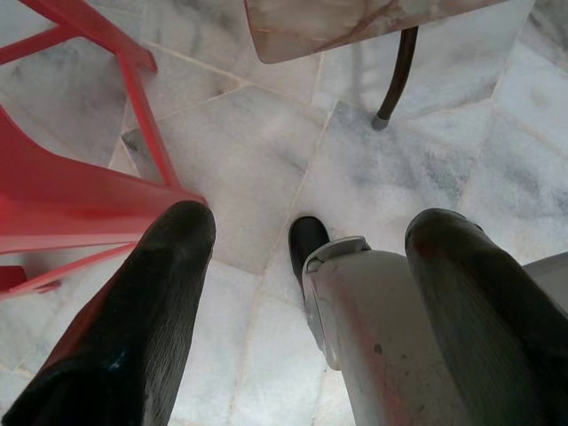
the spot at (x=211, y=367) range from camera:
63 cm.
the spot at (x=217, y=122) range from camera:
63 cm.
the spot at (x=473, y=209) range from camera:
65 cm.
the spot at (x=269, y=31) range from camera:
30 cm.
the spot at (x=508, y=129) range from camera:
64 cm.
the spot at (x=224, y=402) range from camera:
63 cm.
